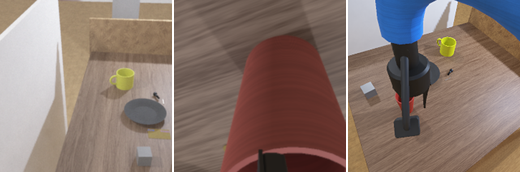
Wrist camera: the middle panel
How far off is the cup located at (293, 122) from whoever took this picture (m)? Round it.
about 0.21 m
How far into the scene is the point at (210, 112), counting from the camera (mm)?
about 326 mm
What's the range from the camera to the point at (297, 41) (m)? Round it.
about 0.29 m
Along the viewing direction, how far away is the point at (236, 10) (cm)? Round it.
about 28 cm
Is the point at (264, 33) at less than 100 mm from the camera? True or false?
false
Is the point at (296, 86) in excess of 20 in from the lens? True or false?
false
